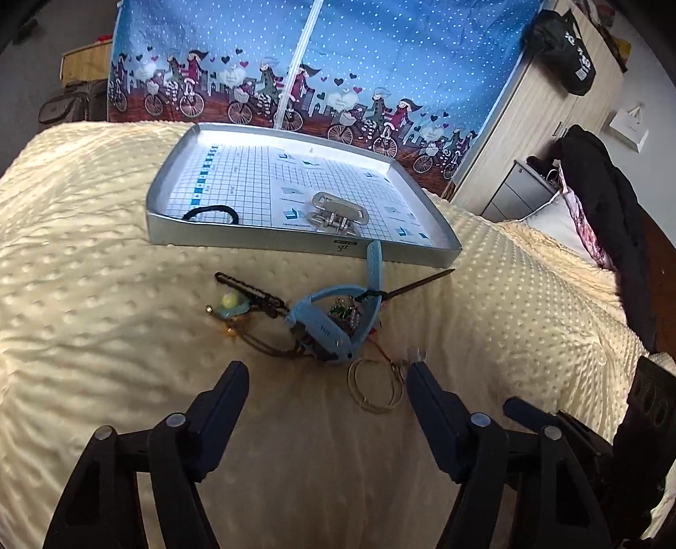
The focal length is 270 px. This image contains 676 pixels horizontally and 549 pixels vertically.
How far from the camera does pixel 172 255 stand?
0.642 ft

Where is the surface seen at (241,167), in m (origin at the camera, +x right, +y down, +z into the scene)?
(-0.124, -0.142, 0.320)

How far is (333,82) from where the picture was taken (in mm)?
728

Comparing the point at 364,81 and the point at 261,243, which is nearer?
the point at 261,243

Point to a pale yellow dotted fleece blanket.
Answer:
(89,297)

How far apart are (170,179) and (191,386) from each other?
231mm

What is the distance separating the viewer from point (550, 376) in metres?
0.258

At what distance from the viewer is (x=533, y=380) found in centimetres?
24.8

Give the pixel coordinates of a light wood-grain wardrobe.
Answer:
(536, 121)

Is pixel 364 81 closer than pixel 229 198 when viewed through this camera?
No

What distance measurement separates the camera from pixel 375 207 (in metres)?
0.367

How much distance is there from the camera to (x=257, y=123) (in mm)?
830

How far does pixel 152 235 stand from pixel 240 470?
194mm

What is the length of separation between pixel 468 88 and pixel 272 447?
1.145m

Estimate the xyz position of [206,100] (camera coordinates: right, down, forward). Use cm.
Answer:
(-44.9, -62.7, 73.0)

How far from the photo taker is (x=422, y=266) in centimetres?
31.4

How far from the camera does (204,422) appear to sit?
2.59 inches

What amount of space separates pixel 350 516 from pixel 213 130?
473mm

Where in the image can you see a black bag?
[567,54]

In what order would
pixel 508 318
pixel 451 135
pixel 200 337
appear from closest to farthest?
pixel 200 337 < pixel 508 318 < pixel 451 135
